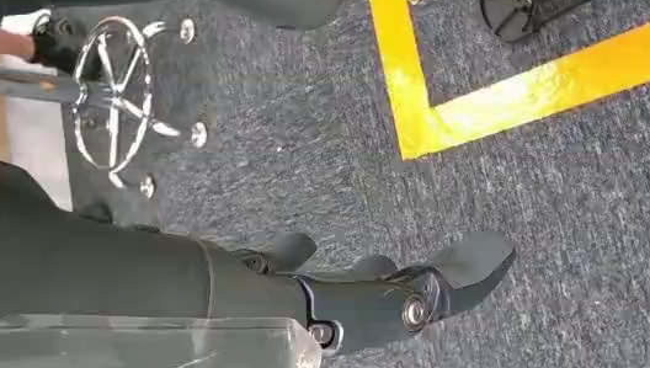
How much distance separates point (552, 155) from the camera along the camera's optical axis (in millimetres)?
590

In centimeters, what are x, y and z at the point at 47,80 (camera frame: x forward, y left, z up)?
(108.2, 53.9, 20.1)

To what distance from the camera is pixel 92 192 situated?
1.295 meters

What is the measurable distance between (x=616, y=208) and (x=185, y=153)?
0.771 meters

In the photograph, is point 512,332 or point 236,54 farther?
point 236,54

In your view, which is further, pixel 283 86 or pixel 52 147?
pixel 52 147

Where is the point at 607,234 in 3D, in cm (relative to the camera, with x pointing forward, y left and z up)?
(55.1, -30.5, -5.5)

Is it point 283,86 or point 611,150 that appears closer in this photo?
point 611,150

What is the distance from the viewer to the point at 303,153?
33.33 inches

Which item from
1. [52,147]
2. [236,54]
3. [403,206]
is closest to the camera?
[403,206]

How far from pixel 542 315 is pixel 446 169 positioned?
0.214m

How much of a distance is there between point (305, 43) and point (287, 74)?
0.059 m

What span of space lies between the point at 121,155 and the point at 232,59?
0.378m

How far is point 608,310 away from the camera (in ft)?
1.808

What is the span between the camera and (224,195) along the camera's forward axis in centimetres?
97.4

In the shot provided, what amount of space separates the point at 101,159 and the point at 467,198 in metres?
0.873

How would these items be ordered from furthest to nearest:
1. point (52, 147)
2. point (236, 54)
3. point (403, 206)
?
point (52, 147), point (236, 54), point (403, 206)

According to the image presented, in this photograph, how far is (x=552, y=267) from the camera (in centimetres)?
59.0

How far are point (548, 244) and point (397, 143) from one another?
244mm

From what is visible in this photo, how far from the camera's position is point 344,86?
794 millimetres

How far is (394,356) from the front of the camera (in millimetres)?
733

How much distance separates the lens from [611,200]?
21.60 inches

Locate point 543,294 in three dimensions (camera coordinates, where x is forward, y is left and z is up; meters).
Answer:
(0.598, -0.254, -0.129)
